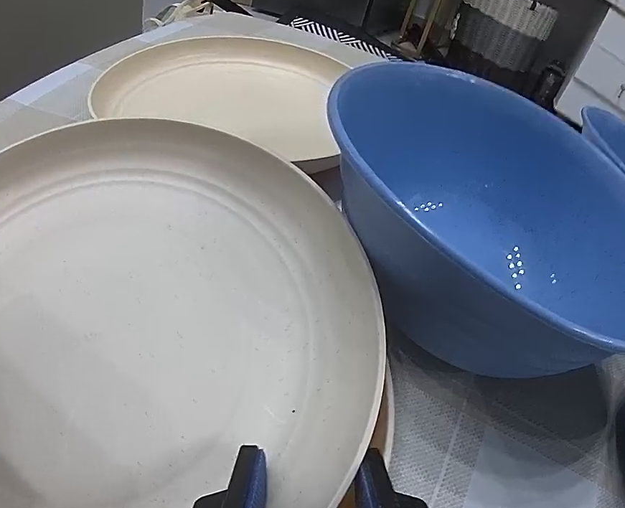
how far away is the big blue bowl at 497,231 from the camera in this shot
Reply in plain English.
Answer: I'd estimate 0.231 meters.
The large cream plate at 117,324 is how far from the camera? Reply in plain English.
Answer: I'd estimate 0.155 meters.
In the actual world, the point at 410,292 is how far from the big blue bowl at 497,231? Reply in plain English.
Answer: About 0.113 meters.
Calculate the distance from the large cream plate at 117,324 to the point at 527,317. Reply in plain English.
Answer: Estimated: 0.142 meters.
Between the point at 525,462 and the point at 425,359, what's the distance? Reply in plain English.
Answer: Estimated: 0.067 meters.
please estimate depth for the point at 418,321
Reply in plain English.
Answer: The camera is 0.157 meters from the point at 418,321.
